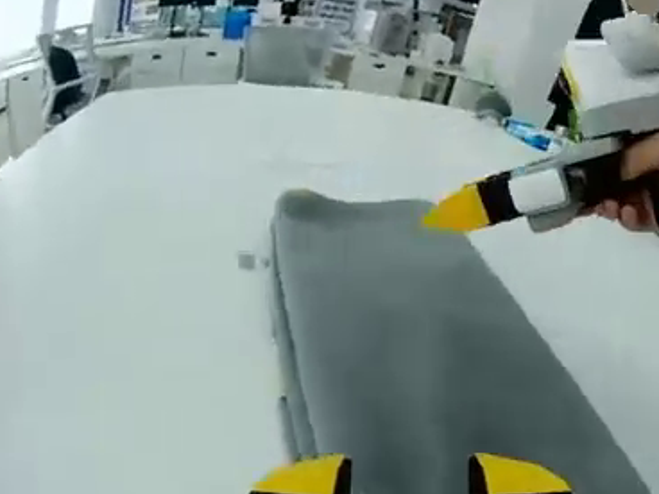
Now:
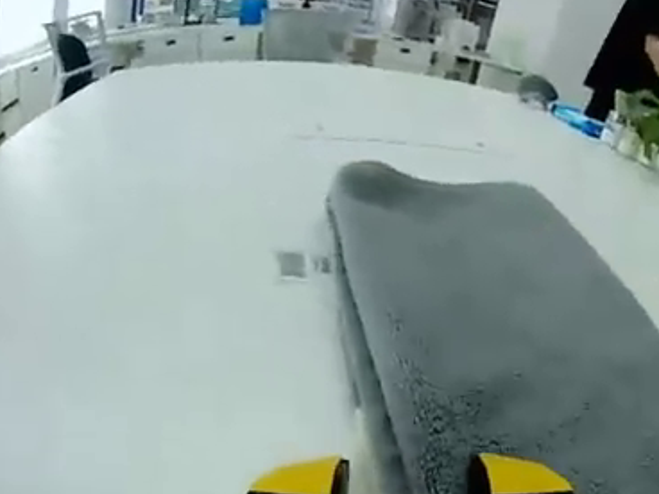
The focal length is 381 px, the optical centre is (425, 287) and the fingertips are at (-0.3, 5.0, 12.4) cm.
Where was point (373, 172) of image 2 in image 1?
[307, 198]
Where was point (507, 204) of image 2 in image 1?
[413, 219]
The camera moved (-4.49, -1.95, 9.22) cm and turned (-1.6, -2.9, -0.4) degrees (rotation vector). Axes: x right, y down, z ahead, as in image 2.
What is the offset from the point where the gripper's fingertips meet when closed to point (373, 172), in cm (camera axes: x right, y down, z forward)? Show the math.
In image 1: (307, 198)
Lens distortion: too large to triangulate
Depth ≈ 22.1 cm
Right of the camera ≈ -3.1 cm
Down from the camera ≈ -6.9 cm
Offset = (right, down, depth) − fingertips = (-3.1, -6.9, 22.1) − (-0.3, 5.0, 12.4) = (-2.8, -11.9, 9.7) cm
Between the fingers? no
